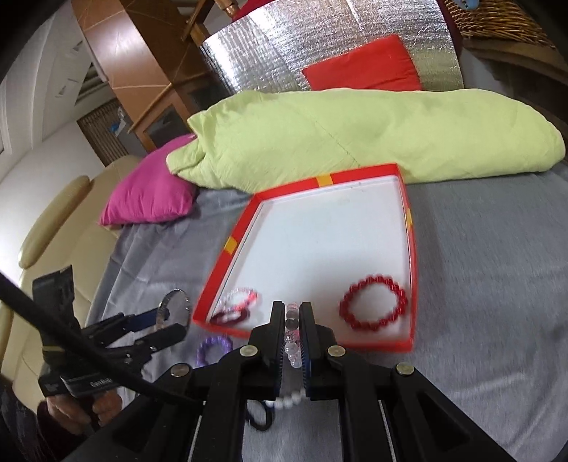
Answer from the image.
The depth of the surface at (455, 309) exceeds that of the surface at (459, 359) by 3.2 cm.
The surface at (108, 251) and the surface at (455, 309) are 88.8 cm apart.
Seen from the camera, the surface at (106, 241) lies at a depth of 60.5 cm.
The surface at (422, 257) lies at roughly 20.2 cm from the camera.
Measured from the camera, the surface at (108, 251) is 59.6 cm away.
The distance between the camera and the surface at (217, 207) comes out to 56.0 cm.
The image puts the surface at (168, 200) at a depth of 53.3 cm.
